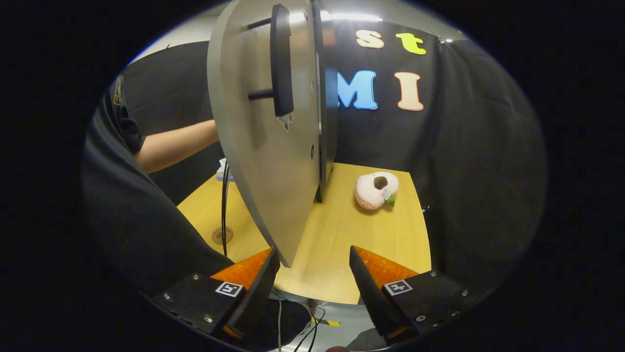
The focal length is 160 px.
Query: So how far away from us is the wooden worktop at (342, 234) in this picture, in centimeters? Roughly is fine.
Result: 46 cm.
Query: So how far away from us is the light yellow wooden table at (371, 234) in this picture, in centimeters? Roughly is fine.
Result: 45 cm.
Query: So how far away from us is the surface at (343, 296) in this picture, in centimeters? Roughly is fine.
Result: 29 cm.
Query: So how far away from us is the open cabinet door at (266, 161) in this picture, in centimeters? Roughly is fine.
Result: 15 cm.
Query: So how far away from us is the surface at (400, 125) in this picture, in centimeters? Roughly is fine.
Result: 75 cm.
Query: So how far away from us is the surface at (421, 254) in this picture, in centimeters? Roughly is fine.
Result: 36 cm.
